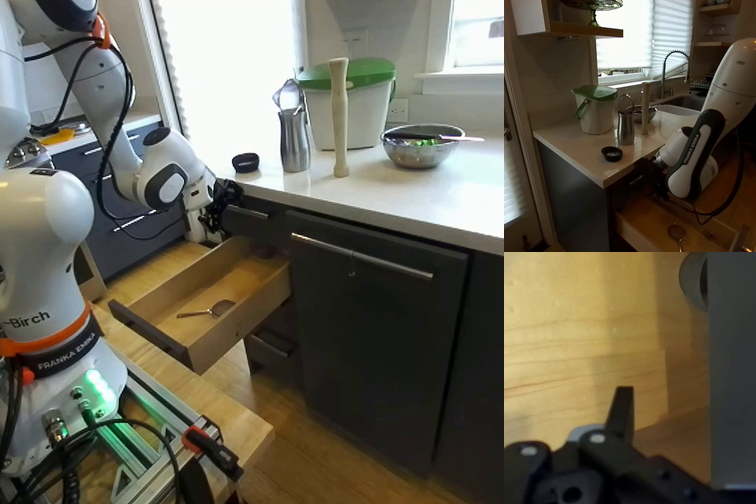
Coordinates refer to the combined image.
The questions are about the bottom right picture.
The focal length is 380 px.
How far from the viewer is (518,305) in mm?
309

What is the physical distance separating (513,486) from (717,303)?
0.183 m

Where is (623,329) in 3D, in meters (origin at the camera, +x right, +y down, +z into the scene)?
(-0.005, -0.046, 0.357)

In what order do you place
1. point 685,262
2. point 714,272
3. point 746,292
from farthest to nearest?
point 685,262 → point 714,272 → point 746,292

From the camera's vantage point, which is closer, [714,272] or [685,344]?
[714,272]

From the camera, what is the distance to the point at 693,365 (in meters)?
0.407

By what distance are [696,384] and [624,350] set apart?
0.328ft

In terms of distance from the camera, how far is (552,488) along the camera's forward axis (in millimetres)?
113

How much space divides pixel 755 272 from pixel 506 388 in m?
0.220

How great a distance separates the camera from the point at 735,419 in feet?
0.840

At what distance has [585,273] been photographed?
324 mm

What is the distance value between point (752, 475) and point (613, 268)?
8.11 inches

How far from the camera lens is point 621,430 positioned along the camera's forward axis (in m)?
0.127

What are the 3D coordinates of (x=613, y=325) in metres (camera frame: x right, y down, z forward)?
(-0.015, -0.048, 0.351)

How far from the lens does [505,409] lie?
1.084 ft

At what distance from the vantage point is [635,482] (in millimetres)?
90

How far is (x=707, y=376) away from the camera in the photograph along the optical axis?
0.420m

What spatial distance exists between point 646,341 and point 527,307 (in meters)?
0.116

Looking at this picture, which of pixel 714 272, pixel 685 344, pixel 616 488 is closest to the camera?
pixel 616 488

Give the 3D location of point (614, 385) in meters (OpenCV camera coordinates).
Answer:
(-0.014, 0.007, 0.371)

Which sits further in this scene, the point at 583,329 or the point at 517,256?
the point at 583,329

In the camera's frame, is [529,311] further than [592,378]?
No

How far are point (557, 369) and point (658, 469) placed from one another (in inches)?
10.12
